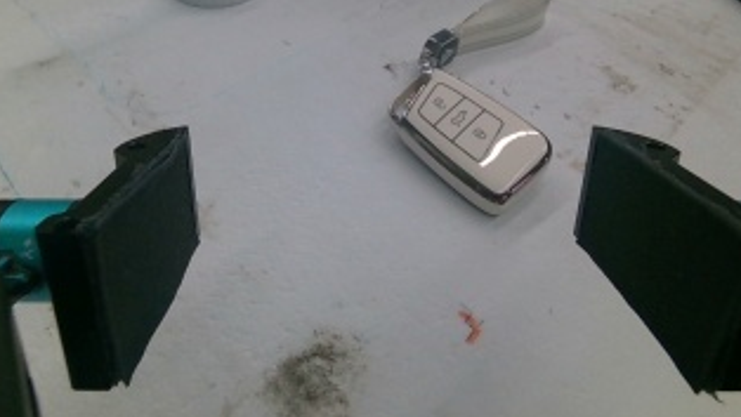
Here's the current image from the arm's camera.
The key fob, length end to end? 6.4cm
